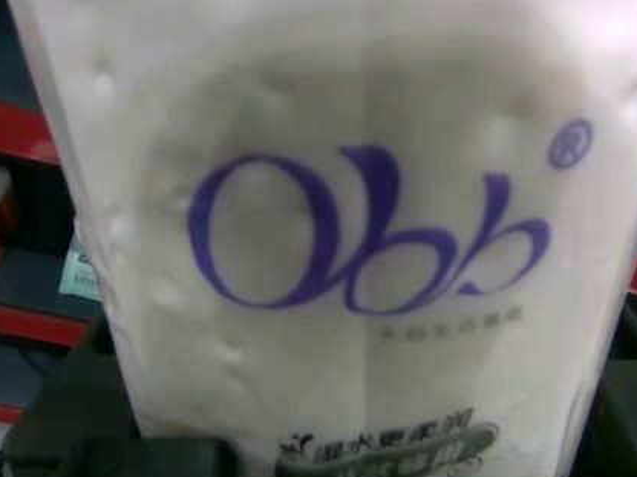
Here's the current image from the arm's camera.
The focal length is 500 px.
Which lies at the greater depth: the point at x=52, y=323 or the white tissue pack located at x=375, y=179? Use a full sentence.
Depth comparison of the point at x=52, y=323 and the white tissue pack located at x=375, y=179: the farther is the point at x=52, y=323.
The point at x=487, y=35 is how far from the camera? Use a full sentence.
The point at x=487, y=35 has a depth from the camera of 4.3 cm.
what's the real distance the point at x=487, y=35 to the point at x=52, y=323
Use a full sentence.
In the real scene, the point at x=487, y=35 and the point at x=52, y=323 are separated by 79.1 cm, point to point.
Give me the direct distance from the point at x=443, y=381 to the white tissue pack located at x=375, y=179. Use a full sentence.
A string stretched from the point at x=443, y=381 to the white tissue pack located at x=375, y=179 would measure 2.8 cm.
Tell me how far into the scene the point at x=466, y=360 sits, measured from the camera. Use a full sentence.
The point at x=466, y=360 is at a depth of 6.1 cm.
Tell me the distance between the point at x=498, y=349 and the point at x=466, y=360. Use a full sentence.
Between the point at x=498, y=349 and the point at x=466, y=360, the distance is 0.4 cm.
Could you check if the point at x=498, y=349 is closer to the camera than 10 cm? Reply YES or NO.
YES
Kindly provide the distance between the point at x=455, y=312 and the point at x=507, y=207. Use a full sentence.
Measured in 3D, the distance from the point at x=455, y=312 to the point at x=507, y=207 is 1.3 cm.
